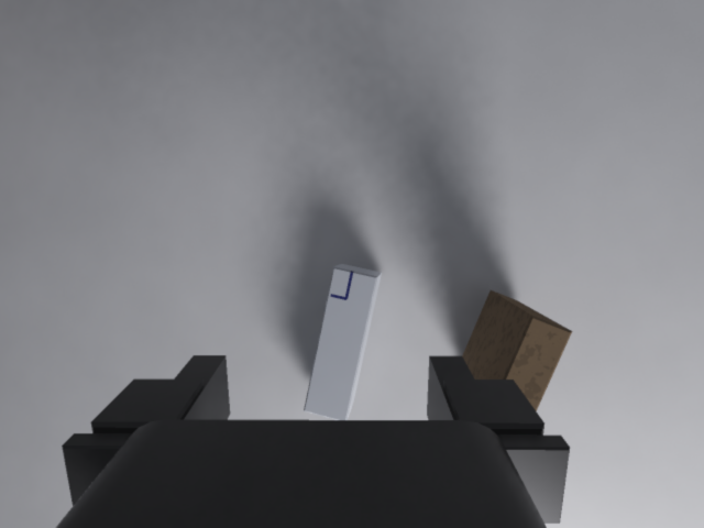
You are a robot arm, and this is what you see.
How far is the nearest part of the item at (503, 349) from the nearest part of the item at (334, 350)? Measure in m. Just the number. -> 0.05
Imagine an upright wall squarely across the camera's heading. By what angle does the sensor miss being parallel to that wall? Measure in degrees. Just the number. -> 82
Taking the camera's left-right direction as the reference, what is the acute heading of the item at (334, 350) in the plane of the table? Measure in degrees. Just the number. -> 78
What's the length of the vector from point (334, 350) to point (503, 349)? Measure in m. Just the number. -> 0.08
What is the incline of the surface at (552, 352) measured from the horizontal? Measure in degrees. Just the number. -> 0
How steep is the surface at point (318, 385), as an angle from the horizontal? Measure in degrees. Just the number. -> 0
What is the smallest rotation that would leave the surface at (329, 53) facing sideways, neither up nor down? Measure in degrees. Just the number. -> 90
